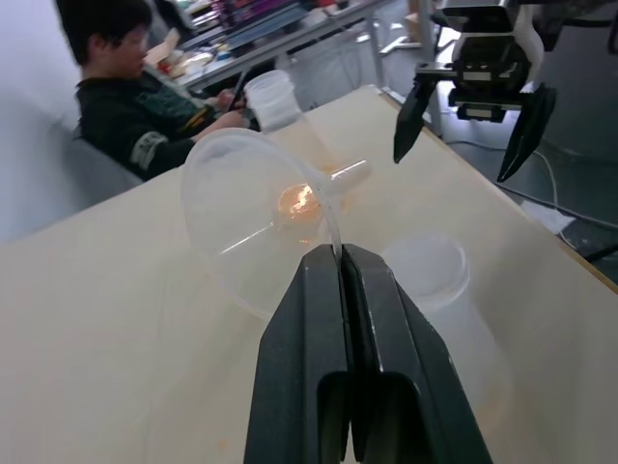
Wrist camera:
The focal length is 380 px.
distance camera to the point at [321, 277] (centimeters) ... 7.5
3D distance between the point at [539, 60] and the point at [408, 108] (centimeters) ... 9.2
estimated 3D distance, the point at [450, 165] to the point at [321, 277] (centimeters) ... 40.1
